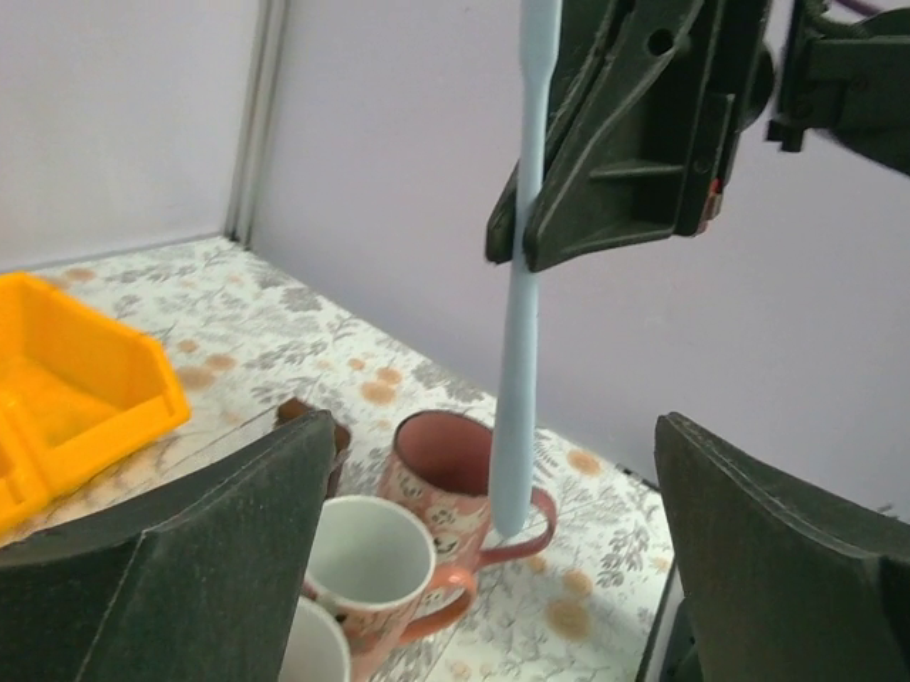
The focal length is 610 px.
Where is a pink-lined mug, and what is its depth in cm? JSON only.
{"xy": [437, 465], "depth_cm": 45.8}
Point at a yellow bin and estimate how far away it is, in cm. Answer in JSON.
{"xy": [39, 390], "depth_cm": 50.1}
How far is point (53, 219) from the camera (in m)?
0.664
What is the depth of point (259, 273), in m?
0.803
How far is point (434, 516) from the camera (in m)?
0.399
